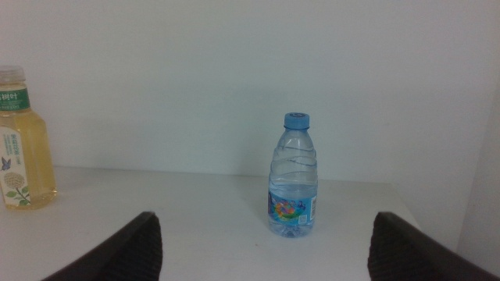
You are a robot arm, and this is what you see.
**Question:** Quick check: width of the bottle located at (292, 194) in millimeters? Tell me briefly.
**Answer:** Looks like 62mm.

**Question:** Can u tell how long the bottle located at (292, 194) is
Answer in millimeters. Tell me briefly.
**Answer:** I'd guess 169mm.

